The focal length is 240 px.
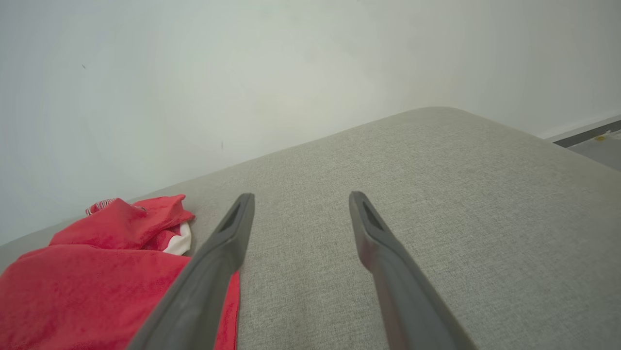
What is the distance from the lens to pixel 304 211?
25.9 centimetres

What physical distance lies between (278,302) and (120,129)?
597mm

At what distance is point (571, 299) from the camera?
13.5 centimetres

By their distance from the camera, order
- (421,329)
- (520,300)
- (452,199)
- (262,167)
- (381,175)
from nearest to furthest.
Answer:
(421,329) < (520,300) < (452,199) < (381,175) < (262,167)

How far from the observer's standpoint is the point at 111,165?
0.572 meters

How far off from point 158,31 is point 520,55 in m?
0.831

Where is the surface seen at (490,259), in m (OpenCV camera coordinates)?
(0.130, 0.048, 0.168)

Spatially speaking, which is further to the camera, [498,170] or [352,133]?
[352,133]

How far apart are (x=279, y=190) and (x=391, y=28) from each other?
46.2 centimetres

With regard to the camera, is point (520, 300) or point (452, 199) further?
point (452, 199)

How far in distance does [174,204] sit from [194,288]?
0.774 ft

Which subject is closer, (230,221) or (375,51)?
(230,221)

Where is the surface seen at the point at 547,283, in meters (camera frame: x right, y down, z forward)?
(0.153, 0.058, 0.146)

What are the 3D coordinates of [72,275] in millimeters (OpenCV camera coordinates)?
(-184, 62, 171)

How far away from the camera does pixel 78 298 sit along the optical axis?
0.548 feet

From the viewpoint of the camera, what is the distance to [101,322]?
0.163 m

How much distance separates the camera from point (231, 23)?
1.522 ft

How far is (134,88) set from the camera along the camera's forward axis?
1.631 feet

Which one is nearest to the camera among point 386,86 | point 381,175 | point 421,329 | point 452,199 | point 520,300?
point 421,329

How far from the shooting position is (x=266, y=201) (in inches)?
11.53

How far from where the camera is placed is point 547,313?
0.134 m

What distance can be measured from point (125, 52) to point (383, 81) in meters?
0.560

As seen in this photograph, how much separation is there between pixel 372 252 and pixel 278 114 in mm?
539
